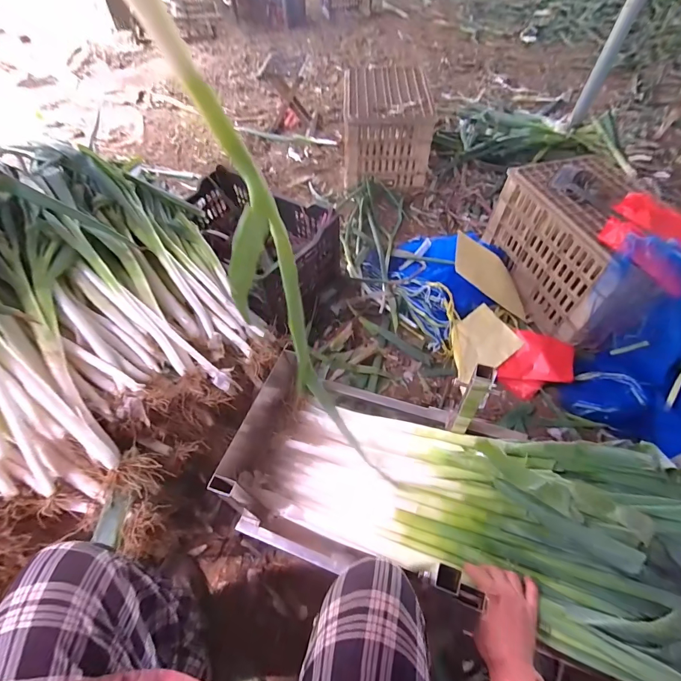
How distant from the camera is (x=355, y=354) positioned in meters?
1.036

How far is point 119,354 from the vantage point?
0.740 meters

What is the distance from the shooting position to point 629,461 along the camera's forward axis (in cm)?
58.6

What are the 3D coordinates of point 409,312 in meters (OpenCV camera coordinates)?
(0.219, -0.087, 1.148)

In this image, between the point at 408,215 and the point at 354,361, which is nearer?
the point at 354,361

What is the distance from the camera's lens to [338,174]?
62.97 inches

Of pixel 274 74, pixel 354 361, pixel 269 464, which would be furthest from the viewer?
pixel 274 74

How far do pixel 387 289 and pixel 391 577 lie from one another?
2.968 ft

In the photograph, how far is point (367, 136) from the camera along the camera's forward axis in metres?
1.333

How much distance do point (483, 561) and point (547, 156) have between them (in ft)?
5.497

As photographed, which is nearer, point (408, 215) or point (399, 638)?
point (399, 638)

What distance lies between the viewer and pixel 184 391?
738 millimetres

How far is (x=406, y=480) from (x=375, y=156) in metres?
1.216

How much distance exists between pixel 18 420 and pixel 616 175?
5.005ft

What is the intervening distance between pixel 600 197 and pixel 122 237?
4.073 ft

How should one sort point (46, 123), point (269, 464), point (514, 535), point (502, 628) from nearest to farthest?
1. point (502, 628)
2. point (514, 535)
3. point (269, 464)
4. point (46, 123)

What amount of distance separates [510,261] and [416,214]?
0.433 meters

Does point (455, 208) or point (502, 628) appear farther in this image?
point (455, 208)

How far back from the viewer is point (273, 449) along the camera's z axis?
2.250 feet

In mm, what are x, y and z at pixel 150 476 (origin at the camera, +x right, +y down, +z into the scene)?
(-338, 242, 657)

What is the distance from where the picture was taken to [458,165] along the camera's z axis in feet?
5.197

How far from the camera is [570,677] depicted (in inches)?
25.68

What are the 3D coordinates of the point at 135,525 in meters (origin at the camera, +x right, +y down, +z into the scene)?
(-0.332, 0.300, 0.599)
